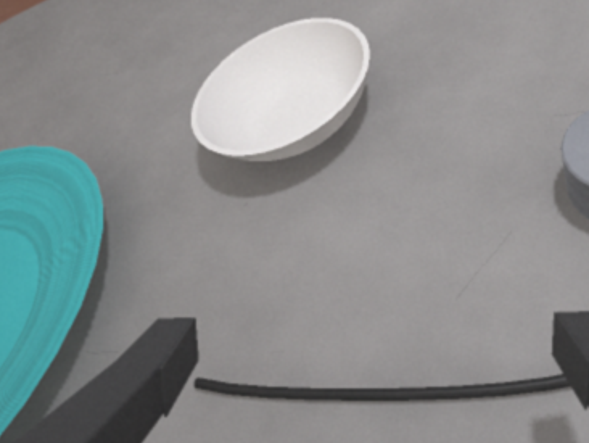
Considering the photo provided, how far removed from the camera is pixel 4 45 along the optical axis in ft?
1.830

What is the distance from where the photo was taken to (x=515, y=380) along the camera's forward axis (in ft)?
0.596

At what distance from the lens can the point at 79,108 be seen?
1.387 feet

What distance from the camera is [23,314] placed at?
308 millimetres

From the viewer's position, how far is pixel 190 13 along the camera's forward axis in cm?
44.3

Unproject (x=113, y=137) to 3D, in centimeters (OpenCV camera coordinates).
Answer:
(-11.4, -5.5, 38.0)

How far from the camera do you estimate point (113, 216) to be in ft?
1.086

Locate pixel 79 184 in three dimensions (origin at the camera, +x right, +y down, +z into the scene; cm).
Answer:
(-11.5, -2.2, 32.9)

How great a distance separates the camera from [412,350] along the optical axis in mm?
207

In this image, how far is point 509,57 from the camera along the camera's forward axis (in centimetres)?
26.8

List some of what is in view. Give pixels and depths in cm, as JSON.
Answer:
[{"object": "bowl", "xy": [282, 91], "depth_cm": 32.6}]

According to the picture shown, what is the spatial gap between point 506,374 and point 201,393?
0.389ft
